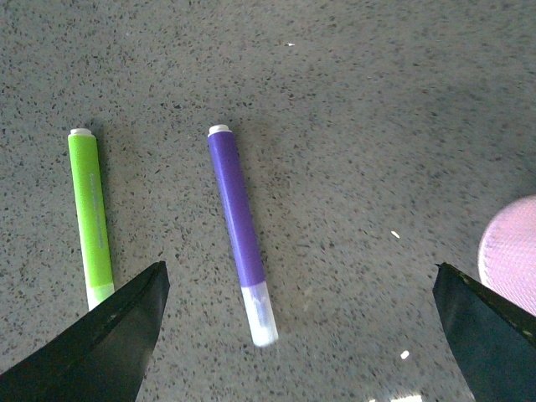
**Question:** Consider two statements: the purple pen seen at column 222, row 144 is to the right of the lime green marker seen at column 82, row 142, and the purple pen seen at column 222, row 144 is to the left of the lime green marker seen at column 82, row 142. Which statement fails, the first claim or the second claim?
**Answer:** The second claim.

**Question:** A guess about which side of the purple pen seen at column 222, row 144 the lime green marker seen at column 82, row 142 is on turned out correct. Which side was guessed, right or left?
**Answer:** Left.

